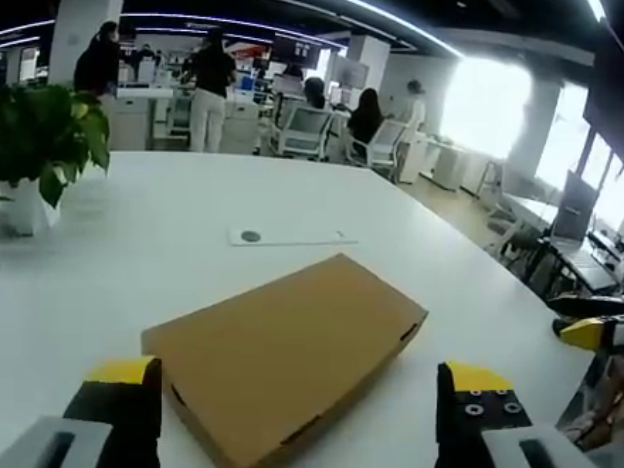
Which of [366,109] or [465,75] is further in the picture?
[465,75]

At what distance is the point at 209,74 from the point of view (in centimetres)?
223.0

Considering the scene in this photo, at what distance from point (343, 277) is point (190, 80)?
105.41 inches

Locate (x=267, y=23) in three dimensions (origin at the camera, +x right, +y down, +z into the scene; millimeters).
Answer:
(-834, -4105, 4742)

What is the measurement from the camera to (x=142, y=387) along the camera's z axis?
7.7 cm

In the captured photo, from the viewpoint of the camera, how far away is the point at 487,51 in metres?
3.669

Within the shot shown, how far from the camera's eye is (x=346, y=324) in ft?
1.032

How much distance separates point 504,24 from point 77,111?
179.43 inches

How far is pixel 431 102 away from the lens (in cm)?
458.2

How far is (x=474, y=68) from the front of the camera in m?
3.968

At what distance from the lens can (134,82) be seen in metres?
3.615

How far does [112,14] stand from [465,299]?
548.8cm

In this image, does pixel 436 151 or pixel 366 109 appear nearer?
pixel 366 109

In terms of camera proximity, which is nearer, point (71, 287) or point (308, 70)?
point (71, 287)

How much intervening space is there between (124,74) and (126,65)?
0.496ft

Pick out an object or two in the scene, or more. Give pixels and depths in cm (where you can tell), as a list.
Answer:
- flat brown cardboard shoe box (284, 360): 25.4 cm
- white counter (3, 311)

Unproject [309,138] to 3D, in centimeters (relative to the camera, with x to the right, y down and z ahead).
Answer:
(-1.6, -91.6, 277.2)

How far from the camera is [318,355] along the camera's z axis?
26.9 cm
